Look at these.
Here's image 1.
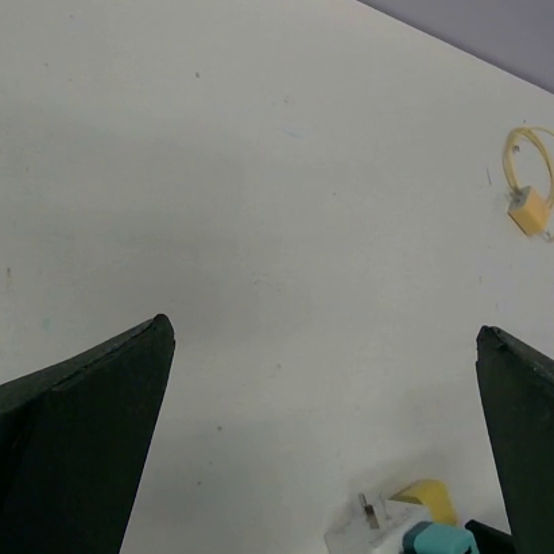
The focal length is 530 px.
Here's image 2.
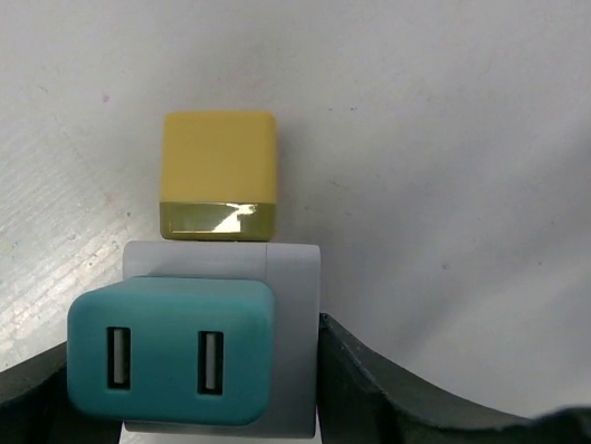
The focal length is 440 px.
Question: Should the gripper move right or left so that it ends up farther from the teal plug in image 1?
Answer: left

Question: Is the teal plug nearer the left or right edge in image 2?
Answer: left

